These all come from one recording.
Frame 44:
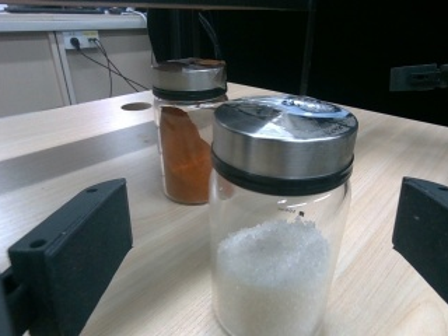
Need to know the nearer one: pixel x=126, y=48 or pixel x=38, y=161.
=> Pixel x=38, y=161
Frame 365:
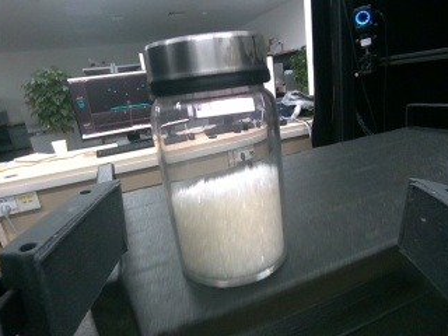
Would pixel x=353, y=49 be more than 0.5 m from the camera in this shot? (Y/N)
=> Y
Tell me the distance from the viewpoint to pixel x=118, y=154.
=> 1.53 m
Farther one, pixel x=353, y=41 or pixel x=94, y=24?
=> Pixel x=94, y=24
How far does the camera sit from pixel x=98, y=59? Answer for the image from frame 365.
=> 5.87 m
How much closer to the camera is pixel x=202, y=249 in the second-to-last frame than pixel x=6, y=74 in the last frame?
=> 5.32 m
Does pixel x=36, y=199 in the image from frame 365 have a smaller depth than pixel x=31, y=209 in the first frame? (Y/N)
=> N
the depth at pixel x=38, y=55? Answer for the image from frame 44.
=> 1.27 m
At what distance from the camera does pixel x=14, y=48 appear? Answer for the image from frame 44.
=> 1.20 m
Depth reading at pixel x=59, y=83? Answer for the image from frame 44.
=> 1.37 m
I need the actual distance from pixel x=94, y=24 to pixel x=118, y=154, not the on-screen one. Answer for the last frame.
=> 4.71 m
